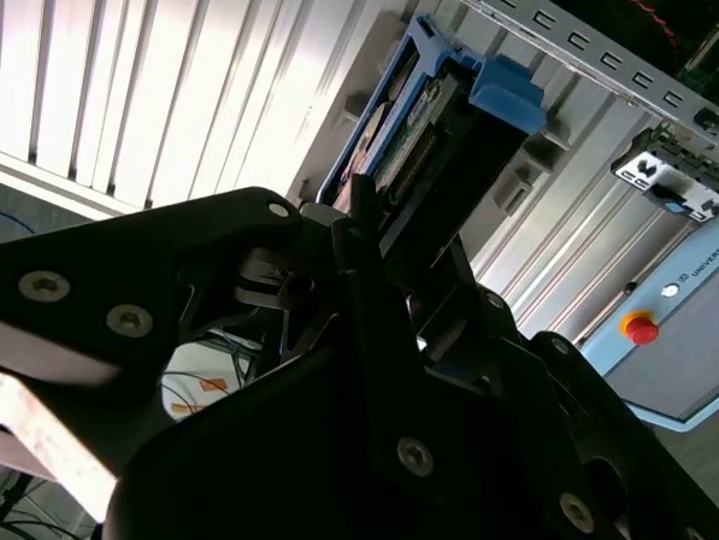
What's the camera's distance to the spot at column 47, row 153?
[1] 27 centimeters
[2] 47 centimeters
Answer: 2
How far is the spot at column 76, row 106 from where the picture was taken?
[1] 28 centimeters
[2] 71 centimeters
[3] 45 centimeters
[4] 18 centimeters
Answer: 3
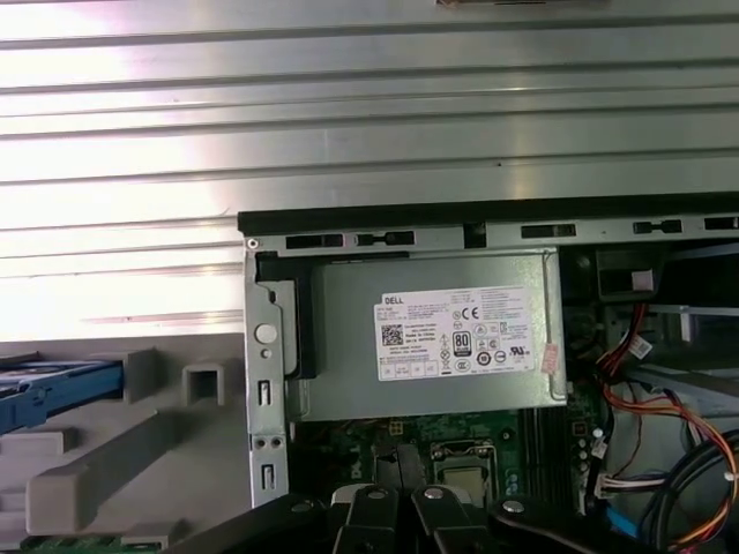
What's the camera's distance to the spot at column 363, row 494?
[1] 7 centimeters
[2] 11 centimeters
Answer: 2
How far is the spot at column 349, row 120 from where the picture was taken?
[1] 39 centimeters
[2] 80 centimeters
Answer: 1
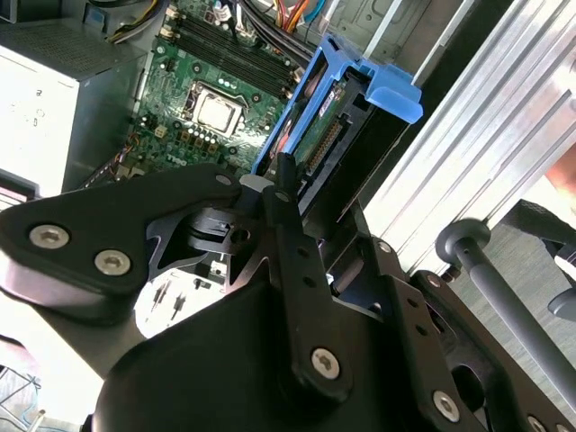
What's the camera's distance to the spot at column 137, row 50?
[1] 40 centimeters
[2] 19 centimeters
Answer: 1
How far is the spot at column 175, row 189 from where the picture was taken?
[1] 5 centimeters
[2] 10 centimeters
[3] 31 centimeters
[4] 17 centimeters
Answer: 2
